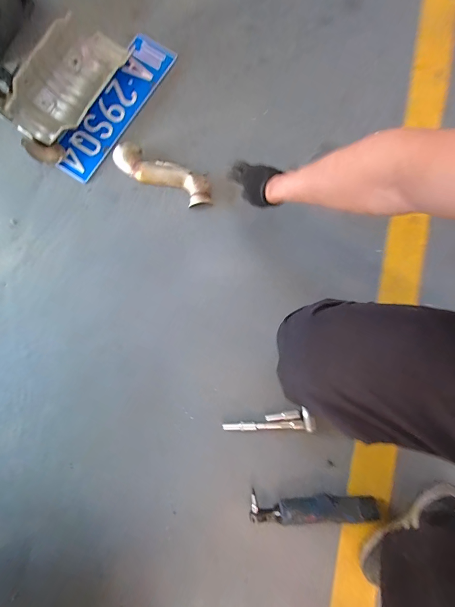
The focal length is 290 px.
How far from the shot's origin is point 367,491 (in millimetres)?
726

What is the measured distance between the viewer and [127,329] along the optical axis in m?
0.752

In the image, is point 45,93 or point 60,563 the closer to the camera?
point 60,563

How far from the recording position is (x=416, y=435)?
13.53 inches

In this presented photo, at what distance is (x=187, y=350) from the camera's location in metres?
0.753

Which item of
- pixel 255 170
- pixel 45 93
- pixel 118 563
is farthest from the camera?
pixel 45 93

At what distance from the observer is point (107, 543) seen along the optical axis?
653 millimetres

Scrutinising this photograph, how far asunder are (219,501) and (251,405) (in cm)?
23.1

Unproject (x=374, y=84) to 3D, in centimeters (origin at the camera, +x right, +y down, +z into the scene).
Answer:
(39.0, -58.1, 77.3)

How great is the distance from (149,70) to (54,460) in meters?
1.028

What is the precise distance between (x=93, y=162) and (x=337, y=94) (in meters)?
0.679

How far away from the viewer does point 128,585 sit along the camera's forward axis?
0.642 metres

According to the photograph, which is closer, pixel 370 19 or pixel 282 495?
pixel 282 495

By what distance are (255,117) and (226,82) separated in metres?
0.128

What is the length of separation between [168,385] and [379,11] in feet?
3.827

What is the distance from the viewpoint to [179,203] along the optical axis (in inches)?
29.21

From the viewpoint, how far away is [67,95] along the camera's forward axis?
766 millimetres

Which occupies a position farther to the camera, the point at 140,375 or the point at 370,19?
the point at 370,19

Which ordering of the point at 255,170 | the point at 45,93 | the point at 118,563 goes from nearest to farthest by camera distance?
the point at 255,170
the point at 118,563
the point at 45,93

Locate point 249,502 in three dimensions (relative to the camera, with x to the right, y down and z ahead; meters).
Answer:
(0.049, 0.448, 0.638)

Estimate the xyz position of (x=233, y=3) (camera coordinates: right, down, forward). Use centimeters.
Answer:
(1.6, -79.3, 76.9)

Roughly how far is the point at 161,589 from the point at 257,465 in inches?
13.85

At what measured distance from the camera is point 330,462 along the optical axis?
2.212ft
